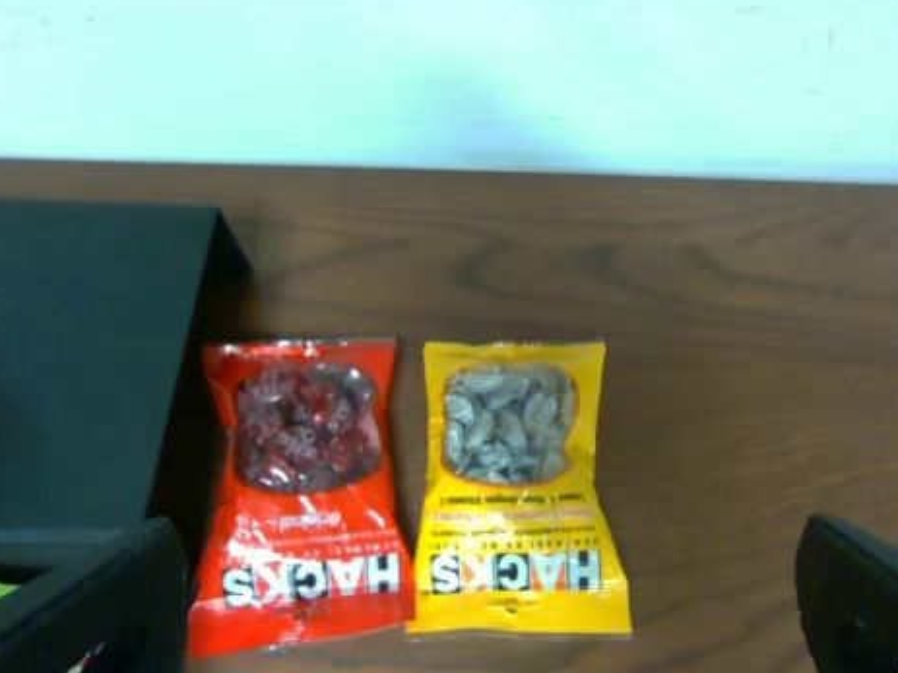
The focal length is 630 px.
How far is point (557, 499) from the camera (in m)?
0.337
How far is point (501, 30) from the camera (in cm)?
41.5
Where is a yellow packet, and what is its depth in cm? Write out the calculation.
Location: (518, 573)
Endpoints: (519, 633), (524, 344)
Size in pixels = sqrt((524 - 519)^2 + (633 - 344)^2) = 289 px
Real size ≈ 16.2 cm
Distance from the camera = focal length * real size / size in pixels = 630 * 16.2 / 289 = 35.3 cm
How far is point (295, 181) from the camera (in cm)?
46.1
